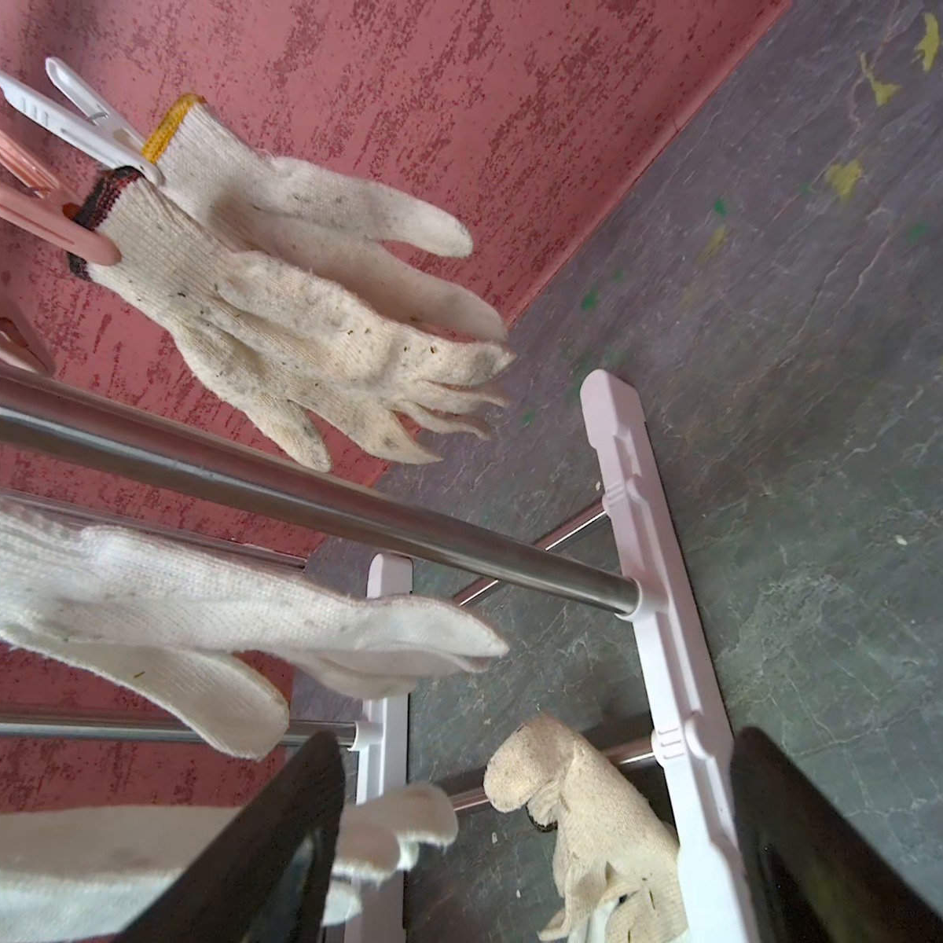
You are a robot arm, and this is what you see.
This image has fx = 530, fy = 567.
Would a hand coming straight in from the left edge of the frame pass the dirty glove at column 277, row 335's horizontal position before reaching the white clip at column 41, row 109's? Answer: no
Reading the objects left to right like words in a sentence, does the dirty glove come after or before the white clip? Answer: after
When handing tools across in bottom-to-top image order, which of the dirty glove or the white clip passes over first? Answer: the dirty glove
